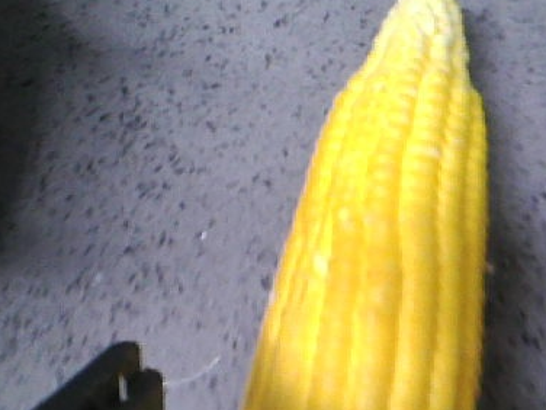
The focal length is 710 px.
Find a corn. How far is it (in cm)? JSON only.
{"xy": [382, 297], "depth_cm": 14.5}
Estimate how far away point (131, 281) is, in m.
0.204
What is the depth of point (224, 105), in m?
0.219
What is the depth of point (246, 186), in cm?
20.8
